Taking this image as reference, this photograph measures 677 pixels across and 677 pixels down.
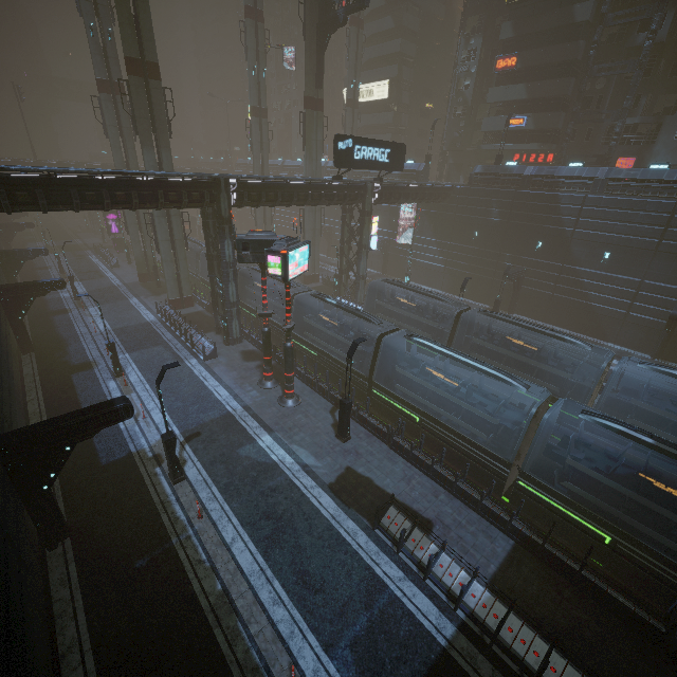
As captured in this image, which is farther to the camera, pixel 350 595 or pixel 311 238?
pixel 311 238

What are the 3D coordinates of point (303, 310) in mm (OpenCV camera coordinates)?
(-2594, -2052, 24781)

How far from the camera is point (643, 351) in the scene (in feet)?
95.4

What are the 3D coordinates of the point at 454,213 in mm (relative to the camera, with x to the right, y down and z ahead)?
(13153, -14234, 38438)

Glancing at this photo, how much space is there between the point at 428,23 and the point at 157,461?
68.6 m

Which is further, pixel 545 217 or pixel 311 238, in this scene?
pixel 311 238

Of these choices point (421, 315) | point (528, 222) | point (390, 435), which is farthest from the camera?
point (528, 222)

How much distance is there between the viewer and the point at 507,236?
34875 mm

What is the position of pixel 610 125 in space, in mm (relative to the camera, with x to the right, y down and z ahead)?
(29396, -23003, 36531)

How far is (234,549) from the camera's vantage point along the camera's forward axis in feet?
41.0

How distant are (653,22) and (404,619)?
164 feet

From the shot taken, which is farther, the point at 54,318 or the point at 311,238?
the point at 311,238

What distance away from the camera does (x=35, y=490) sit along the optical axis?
434 inches

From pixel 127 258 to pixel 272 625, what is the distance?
158ft

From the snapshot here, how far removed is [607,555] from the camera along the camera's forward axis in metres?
12.3

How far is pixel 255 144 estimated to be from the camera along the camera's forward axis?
42.0 metres

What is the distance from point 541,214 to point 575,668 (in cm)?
3328

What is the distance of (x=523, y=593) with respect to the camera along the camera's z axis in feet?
38.0

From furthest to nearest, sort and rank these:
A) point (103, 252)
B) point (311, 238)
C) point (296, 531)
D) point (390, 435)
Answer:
point (103, 252) > point (311, 238) > point (390, 435) > point (296, 531)

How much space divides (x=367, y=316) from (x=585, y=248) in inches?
937

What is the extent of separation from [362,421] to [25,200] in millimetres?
19624

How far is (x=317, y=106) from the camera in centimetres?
3419

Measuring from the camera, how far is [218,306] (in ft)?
89.8
